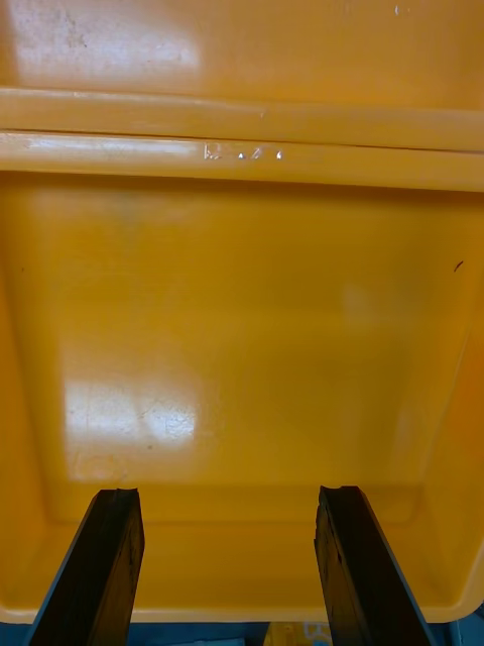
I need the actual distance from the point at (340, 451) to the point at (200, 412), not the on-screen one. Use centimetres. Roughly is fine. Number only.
11
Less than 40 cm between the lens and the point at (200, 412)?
yes
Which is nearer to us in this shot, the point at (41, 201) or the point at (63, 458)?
point at (41, 201)
